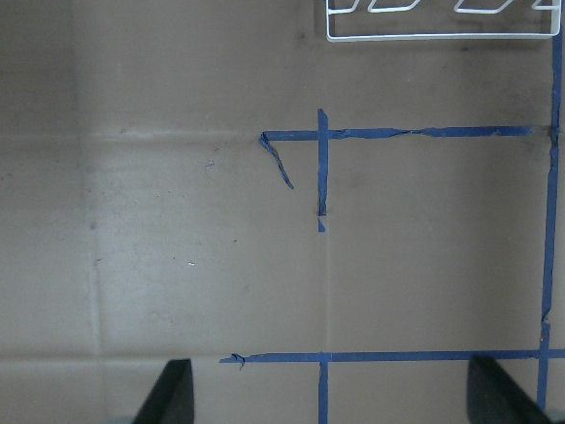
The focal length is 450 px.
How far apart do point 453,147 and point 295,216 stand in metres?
0.180

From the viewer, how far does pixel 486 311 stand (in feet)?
1.589

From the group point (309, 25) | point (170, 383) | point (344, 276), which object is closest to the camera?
point (170, 383)

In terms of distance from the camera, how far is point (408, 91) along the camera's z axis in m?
0.458

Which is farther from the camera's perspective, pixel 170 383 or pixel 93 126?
pixel 93 126

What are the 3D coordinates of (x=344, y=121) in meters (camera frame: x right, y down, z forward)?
(0.064, -0.093, 0.464)

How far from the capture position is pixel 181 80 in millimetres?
465

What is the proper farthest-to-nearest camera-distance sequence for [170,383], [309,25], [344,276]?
[344,276], [309,25], [170,383]

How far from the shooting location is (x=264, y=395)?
0.505 meters

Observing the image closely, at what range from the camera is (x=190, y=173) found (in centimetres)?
47.6

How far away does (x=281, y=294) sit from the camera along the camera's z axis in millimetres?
490

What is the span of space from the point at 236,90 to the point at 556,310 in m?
0.415

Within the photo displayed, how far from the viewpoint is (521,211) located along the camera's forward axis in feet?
1.541

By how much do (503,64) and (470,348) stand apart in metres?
0.303

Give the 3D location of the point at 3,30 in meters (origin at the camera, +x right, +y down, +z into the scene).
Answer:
(-0.286, -0.186, 0.464)

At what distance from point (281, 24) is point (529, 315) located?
406mm

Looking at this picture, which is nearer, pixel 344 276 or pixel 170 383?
pixel 170 383

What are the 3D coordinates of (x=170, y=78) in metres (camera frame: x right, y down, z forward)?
(-0.115, -0.138, 0.465)

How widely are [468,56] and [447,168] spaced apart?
0.115m

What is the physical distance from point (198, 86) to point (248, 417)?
36.5 centimetres

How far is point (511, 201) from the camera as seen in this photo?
469 mm

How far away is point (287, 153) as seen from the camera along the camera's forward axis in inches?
18.52

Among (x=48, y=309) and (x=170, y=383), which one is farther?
(x=48, y=309)
